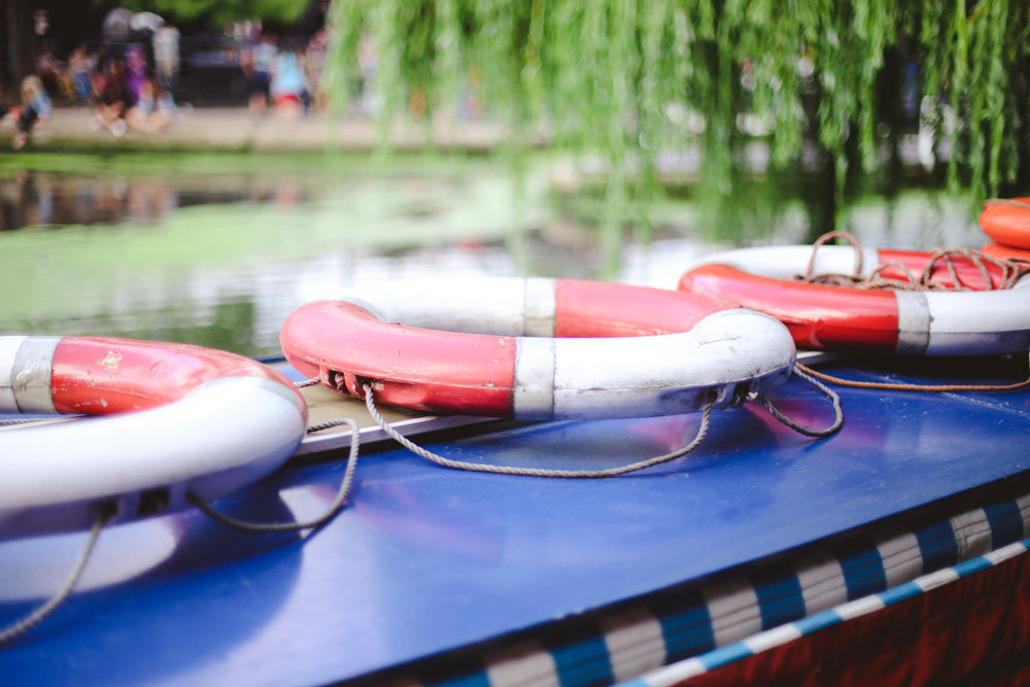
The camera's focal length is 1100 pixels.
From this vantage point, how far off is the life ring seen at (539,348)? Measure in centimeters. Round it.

It's roughly 154 cm from the lens.

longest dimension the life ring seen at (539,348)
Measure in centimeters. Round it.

73 cm or so.

